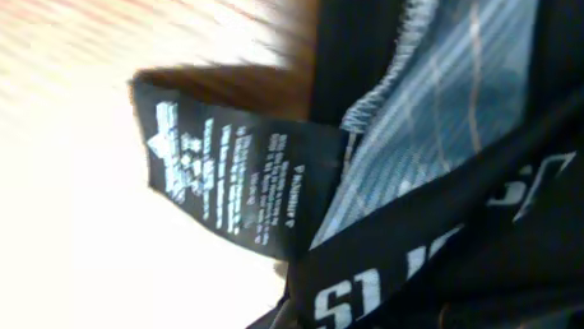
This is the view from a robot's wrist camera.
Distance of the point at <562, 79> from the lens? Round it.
8 centimeters
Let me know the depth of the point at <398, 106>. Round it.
9 centimeters
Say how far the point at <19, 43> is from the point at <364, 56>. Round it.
8 centimeters
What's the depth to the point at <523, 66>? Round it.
8 centimeters
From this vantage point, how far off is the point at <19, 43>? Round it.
10 centimeters
